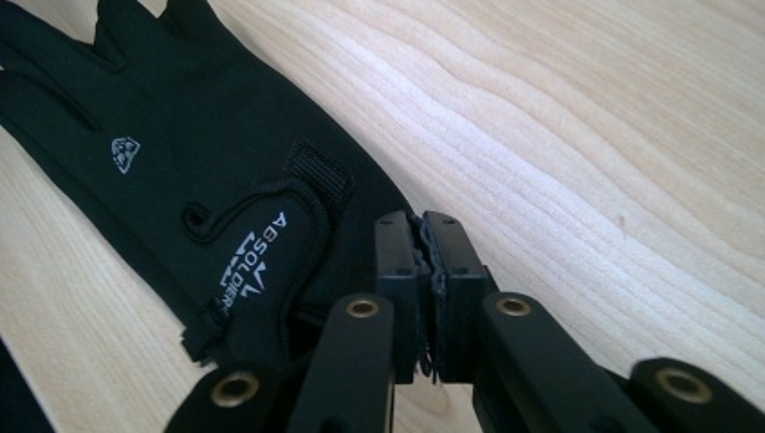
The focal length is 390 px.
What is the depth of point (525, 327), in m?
0.07
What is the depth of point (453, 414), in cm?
14.5
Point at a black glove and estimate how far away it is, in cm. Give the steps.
Location: (224, 184)
Opposite edges: (94, 222), (277, 73)
Size in the image = sqrt((277 - 94)**2 + (222 - 73)**2) = 236 px
Physical size ~ 10.7 cm
Depth = focal length * physical size / size in the image = 390 * 10.7 / 236 = 17.7 cm
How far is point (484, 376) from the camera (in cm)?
7.3
